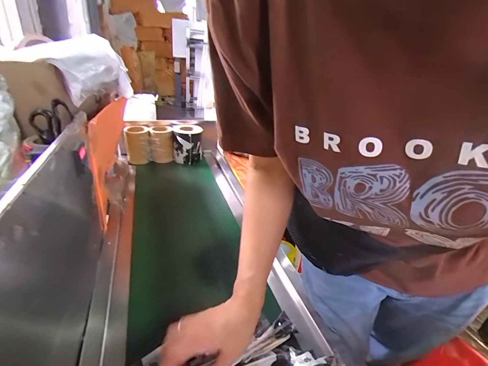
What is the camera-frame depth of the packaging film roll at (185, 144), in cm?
119.6
